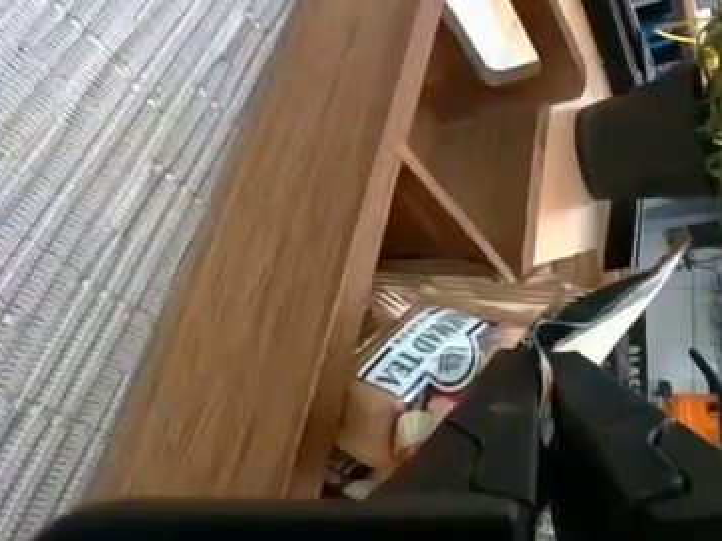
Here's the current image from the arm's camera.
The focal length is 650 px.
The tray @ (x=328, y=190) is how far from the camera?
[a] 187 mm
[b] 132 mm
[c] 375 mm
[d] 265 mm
[b] 132 mm
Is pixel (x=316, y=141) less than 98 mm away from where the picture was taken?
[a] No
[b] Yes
[a] No
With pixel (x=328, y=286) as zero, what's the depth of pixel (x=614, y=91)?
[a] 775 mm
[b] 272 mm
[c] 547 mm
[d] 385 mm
[d] 385 mm
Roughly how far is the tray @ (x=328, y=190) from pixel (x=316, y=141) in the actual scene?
17 mm.
